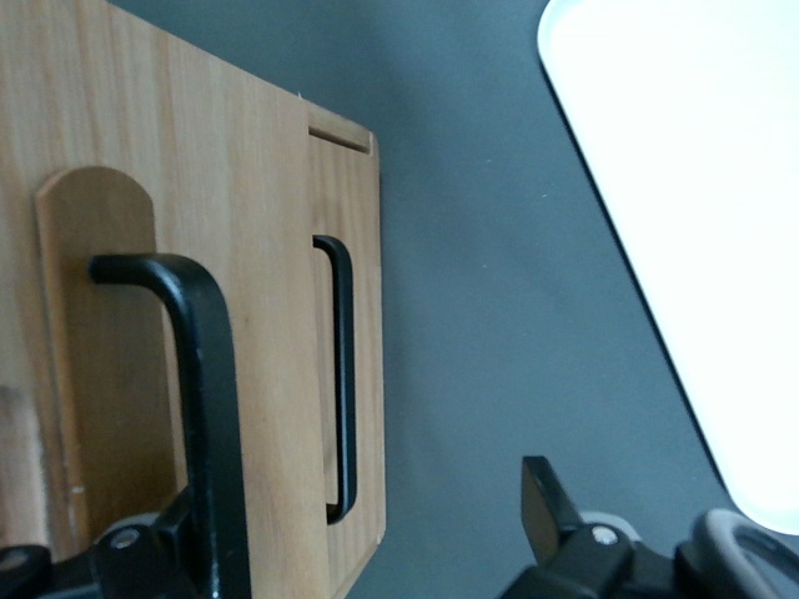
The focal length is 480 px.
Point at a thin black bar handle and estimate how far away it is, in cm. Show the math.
Location: (328, 243)
Edge pixels: (332, 238), (346, 514)
Apparent size = √((346 - 332)² + (514 - 238)²) = 276 px
Real size ≈ 16.0 cm
Distance from the camera = focal length · real size / apparent size = 480 · 16.0 / 276 = 27.8 cm
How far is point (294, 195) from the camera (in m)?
0.21
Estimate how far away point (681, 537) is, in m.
0.34
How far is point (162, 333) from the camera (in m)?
0.14
